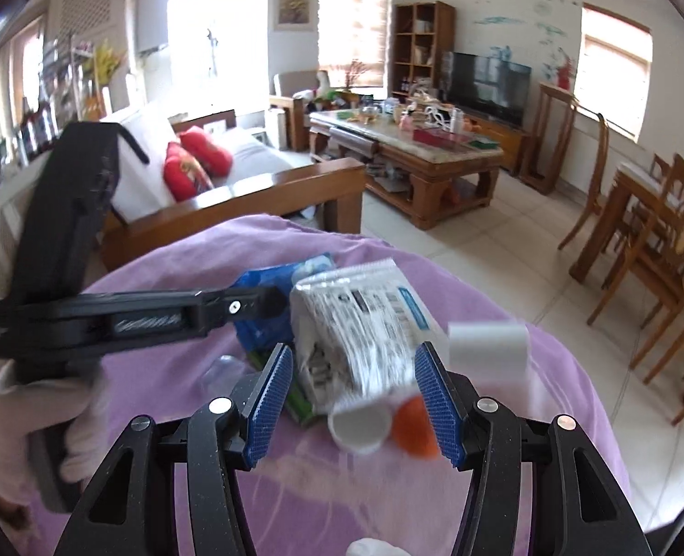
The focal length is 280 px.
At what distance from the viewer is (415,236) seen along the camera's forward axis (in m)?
1.517

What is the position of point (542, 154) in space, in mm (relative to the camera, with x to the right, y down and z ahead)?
(2037, -1272, 2172)

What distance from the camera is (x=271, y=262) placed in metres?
0.245

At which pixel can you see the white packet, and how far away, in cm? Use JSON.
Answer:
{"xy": [353, 329], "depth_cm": 13.5}

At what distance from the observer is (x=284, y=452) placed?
0.454 ft

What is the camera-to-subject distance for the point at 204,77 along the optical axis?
2166 millimetres

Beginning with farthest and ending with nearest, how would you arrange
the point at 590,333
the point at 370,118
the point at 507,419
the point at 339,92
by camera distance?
the point at 339,92
the point at 370,118
the point at 590,333
the point at 507,419

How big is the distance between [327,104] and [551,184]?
2.372m

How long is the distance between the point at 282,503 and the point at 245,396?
90 millimetres

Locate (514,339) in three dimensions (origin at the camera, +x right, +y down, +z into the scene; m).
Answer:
(0.096, 0.034, 0.136)

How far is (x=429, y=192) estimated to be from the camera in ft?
4.628

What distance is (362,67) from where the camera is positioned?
2979 mm

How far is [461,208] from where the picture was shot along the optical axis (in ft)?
5.379

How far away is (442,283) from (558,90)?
9.252ft

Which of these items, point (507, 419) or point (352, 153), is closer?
point (507, 419)

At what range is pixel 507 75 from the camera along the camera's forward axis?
2.039m

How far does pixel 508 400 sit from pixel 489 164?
178.9 cm

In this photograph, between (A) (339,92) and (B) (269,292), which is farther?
(A) (339,92)
